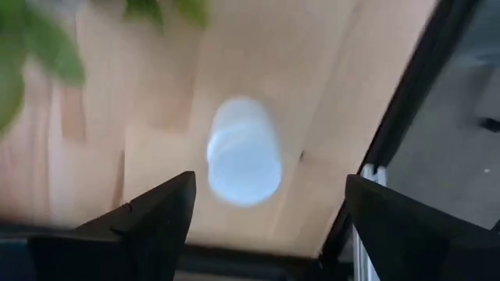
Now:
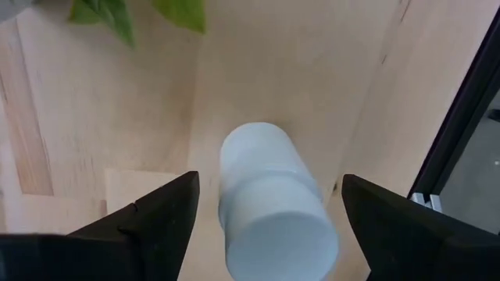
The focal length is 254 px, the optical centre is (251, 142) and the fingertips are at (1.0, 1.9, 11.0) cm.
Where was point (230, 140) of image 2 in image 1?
[221, 111]
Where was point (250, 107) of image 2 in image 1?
[237, 84]
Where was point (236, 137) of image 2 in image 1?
[225, 111]
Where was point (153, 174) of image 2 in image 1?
[163, 131]
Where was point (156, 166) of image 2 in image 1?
[165, 125]
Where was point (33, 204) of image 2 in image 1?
[71, 153]
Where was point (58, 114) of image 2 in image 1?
[97, 84]
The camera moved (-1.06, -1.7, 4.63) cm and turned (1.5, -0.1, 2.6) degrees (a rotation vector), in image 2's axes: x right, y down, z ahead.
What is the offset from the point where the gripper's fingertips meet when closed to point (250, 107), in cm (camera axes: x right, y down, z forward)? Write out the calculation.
In image 1: (237, 84)
Lens distortion: small
With the camera's turn undone = (237, 84) rotated by (-1.5, 0.1, -2.6) degrees = (235, 92)
Shift in x = 235 - 250 = -15 px
Pixels from centre = 235 - 251 = -16 px
Depth = (focal length × move right - pixels from centre × move ahead) / shift = (254 × (-1.06) - (-16) × 4.63) / (-15) = (-269.24 - (-74.08)) / (-15) = -195.16 / (-15) = 13.0 cm
Right of the camera = (x - centre x) × depth / focal length = (250 - 251) × 13.0 / 254 = -0.1 cm
Down from the camera = (y - centre y) × depth / focal length = (107 - 142) × 13.0 / 254 = -1.8 cm
From the fingertips = (right, down, depth) - fingertips = (-0.1, -1.8, 13.0) - (1.0, 1.9, 11.0) = (-1.1, -3.7, 2.0) cm
Between the fingers? no
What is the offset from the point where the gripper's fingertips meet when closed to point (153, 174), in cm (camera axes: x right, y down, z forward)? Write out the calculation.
In image 1: (163, 131)
Lens distortion: small
With the camera's turn undone = (163, 131) rotated by (-1.5, 0.1, -2.6) degrees = (163, 142)
Shift in y = 142 - 174 = -32 px
Pixels from centre = 142 - 142 = 0 px
Depth = (focal length × move down - pixels from centre × move ahead) / shift = (254 × (-1.7) - 0 × 4.63) / (-32) = (-431.8 - 0) / (-32) = -431.8 / (-32) = 13.5 cm
Right of the camera = (x - centre x) × depth / focal length = (153 - 251) × 13.5 / 254 = -5.2 cm
Down from the camera = (y - centre y) × depth / focal length = (174 - 142) × 13.5 / 254 = 1.7 cm
From the fingertips = (right, down, depth) - fingertips = (-5.2, 1.7, 13.5) - (1.0, 1.9, 11.0) = (-6.2, -0.2, 2.5) cm
Between the fingers? no
